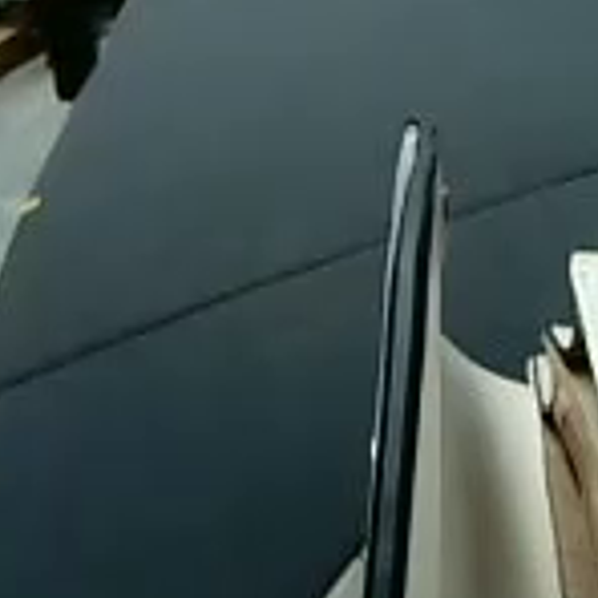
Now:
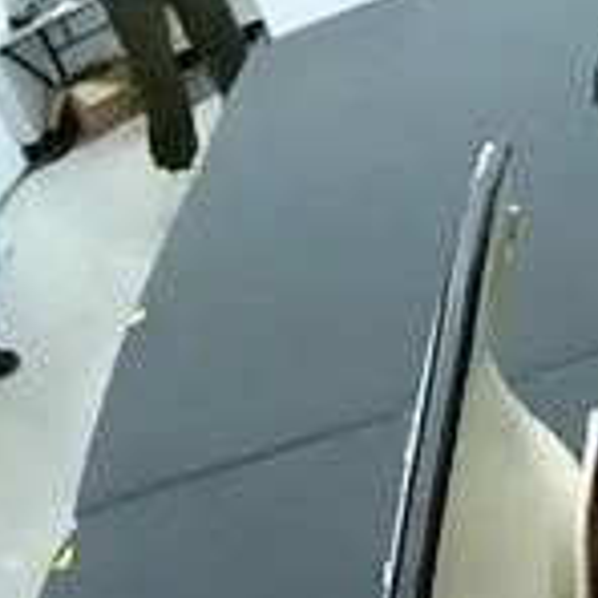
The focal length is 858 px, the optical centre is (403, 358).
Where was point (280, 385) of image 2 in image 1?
[188, 252]
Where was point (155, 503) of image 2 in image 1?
[51, 383]
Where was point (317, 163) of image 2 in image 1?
[221, 47]
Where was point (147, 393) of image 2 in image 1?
[42, 278]
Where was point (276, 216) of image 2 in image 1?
[179, 97]
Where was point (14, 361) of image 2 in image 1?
out of view
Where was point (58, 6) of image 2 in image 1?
out of view
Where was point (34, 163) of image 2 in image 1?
out of view
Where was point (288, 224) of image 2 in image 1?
[192, 103]
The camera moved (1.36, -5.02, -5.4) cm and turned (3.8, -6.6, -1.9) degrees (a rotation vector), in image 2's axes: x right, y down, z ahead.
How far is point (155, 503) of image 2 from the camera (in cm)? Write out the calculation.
In image 1: (51, 383)
Lens distortion: too large to triangulate
Estimated depth ≈ 50.5 cm
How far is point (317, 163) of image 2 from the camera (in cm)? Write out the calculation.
In image 1: (221, 47)
Lens distortion: too large to triangulate
Estimated depth ≈ 84.6 cm
